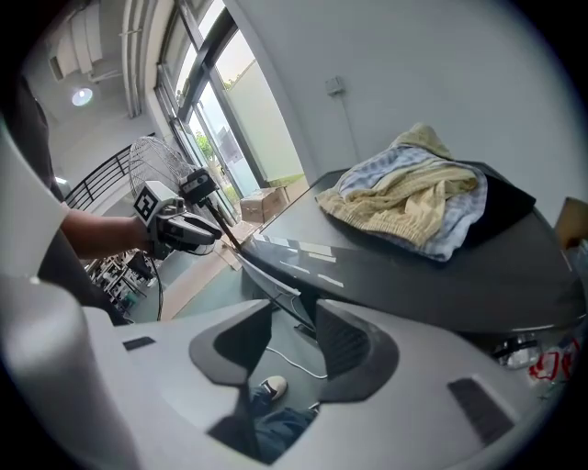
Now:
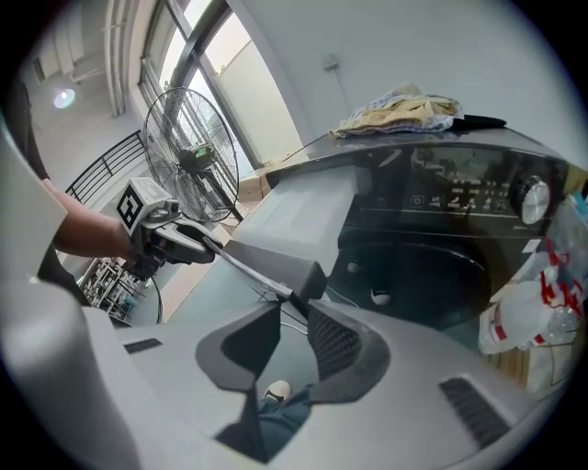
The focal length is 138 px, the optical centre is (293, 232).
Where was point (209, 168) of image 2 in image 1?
[208, 197]
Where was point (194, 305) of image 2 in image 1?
[192, 314]
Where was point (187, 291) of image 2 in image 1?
[187, 299]
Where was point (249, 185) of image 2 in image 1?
[251, 206]
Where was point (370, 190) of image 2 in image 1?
hidden
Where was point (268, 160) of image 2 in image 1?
[273, 179]
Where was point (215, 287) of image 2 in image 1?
[213, 300]
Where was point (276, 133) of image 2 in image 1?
[281, 154]
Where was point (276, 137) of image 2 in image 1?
[281, 157]
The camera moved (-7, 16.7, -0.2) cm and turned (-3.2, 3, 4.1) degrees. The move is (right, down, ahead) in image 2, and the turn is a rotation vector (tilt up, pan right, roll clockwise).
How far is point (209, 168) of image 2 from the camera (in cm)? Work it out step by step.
Match in image 1: (208, 197)
Lens distortion: too large to triangulate
Estimated depth: about 69.5 cm
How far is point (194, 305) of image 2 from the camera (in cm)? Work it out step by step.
Match in image 1: (192, 314)
Lens distortion: too large to triangulate
Estimated depth: about 134.9 cm
